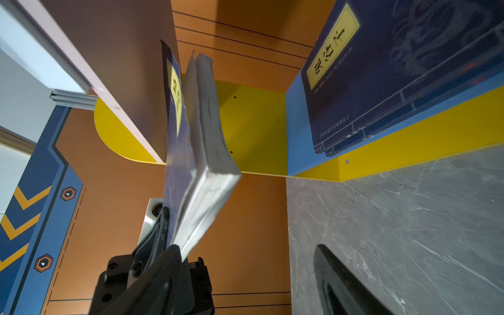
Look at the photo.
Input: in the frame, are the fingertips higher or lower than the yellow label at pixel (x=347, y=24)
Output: lower
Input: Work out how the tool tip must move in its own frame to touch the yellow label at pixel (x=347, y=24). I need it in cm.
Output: right: 10.7, up: 11.6, forward: 15.6
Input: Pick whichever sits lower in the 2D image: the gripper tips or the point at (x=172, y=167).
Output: the gripper tips
